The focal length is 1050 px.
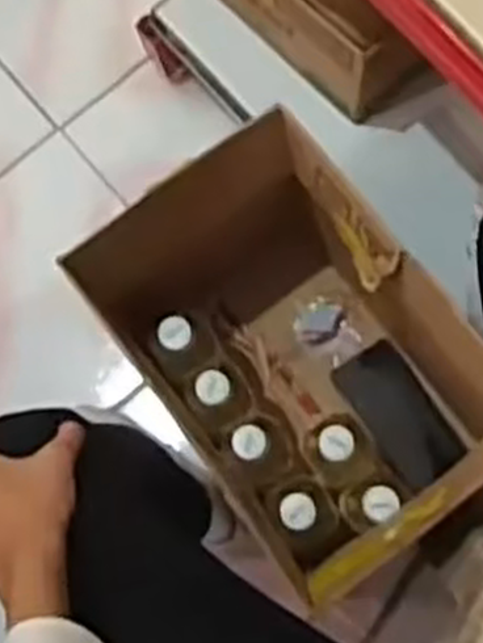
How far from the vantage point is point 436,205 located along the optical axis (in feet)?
3.861

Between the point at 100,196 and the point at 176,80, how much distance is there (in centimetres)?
16.4

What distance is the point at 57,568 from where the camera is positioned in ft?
1.915

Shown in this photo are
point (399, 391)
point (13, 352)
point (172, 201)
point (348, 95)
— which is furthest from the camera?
point (399, 391)

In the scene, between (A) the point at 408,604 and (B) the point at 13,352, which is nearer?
(A) the point at 408,604

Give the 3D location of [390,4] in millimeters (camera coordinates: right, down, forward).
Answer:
(111, -237, 767)

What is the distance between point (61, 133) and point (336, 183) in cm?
45.3

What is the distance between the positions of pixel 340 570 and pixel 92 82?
0.660 m

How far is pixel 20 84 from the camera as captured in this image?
1212mm

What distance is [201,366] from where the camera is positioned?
985 mm

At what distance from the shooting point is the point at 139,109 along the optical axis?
120.5 centimetres

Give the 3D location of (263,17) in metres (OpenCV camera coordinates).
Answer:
(0.021, -0.299, 1.012)

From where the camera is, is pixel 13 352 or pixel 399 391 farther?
pixel 399 391

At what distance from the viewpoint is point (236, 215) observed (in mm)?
936

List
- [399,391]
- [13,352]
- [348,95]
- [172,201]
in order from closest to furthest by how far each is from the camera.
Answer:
[172,201] → [348,95] → [13,352] → [399,391]

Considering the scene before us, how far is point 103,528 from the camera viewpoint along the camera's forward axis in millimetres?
630

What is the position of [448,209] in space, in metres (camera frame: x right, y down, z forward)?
(0.233, -0.127, 1.172)

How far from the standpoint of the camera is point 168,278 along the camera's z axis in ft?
3.064

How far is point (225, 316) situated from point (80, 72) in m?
0.339

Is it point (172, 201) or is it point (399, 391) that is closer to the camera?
point (172, 201)

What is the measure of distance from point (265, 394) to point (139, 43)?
442mm

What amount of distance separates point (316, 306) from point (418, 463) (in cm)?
34.2

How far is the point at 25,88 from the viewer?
1211 millimetres
